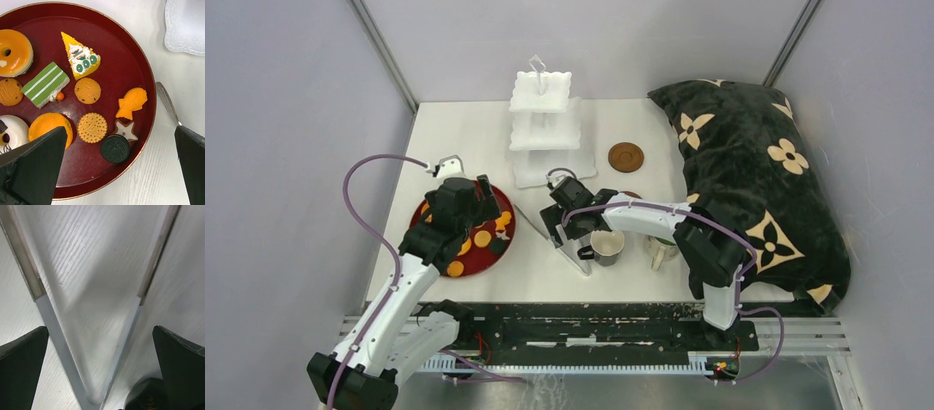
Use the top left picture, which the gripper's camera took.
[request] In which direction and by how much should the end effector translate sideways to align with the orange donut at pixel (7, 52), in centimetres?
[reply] Maybe 16.9 centimetres left.
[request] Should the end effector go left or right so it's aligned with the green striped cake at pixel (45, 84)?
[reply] It's left for the green striped cake at pixel (45, 84).
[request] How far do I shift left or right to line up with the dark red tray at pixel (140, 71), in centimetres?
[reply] Just about 3.3 centimetres right.
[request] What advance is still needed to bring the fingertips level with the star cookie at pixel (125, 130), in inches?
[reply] Still 3.3 inches.
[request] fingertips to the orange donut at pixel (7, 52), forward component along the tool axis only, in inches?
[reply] About 6.4 inches.
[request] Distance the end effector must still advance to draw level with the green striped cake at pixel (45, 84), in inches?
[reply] Something like 4.8 inches.
